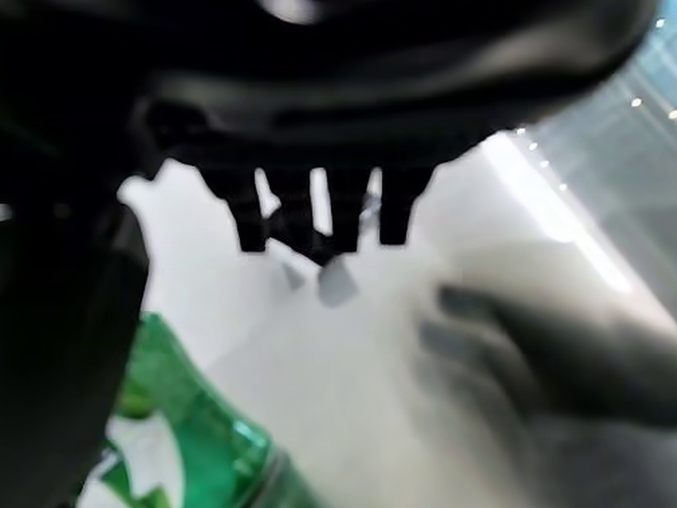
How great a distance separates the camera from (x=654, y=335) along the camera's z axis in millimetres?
140

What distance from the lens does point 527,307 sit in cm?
17.4

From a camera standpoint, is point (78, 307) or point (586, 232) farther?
point (586, 232)

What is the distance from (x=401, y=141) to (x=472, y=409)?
117 millimetres

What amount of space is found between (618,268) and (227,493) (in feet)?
0.551

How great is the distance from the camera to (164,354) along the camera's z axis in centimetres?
15.0

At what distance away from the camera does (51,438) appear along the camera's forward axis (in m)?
0.066

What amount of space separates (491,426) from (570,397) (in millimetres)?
27

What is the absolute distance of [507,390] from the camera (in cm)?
14.7

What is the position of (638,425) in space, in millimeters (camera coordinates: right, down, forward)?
(89, 51, 120)

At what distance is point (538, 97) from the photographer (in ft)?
0.194

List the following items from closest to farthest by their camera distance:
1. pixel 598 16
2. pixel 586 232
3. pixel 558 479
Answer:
pixel 598 16, pixel 558 479, pixel 586 232

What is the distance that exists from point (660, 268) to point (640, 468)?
83 mm

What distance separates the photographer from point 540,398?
0.139m

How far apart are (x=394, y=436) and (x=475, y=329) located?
5.8 cm

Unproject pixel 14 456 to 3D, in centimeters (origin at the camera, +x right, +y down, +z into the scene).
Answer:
(-5.0, 3.1, 6.1)

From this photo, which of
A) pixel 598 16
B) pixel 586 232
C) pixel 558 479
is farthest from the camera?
pixel 586 232

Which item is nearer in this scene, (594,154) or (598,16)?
(598,16)

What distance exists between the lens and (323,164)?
0.078m

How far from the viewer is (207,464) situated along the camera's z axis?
112 mm

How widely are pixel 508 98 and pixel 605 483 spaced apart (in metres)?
0.113

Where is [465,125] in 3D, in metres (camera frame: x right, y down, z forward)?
(0.020, -0.020, 0.064)

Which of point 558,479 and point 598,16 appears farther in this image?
point 558,479
